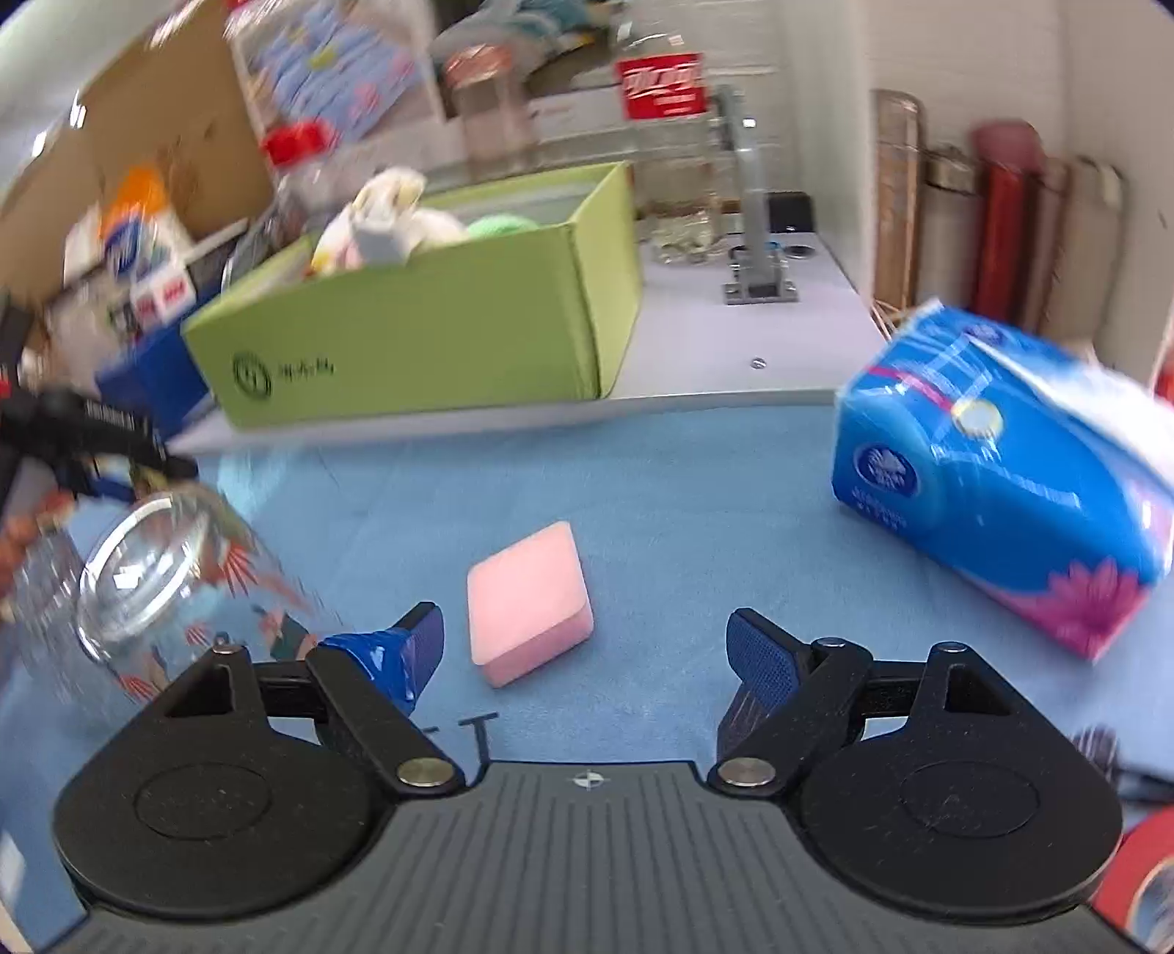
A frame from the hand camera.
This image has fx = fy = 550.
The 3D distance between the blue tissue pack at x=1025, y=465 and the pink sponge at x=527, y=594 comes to 17.1 centimetres.
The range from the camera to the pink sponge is 18.4 centimetres.
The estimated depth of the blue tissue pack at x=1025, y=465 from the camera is 13.0 centimetres.
